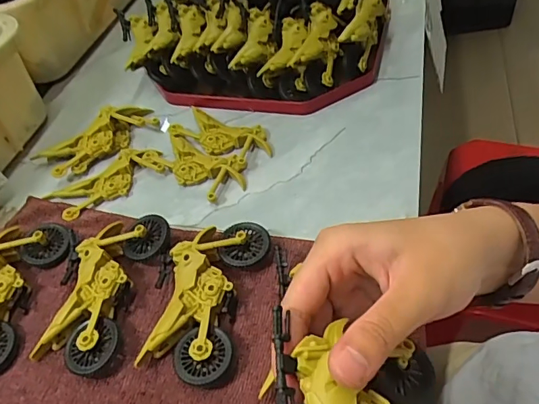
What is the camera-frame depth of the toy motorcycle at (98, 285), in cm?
33.5
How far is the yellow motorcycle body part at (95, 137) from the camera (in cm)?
45.2
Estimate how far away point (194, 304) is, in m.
0.312
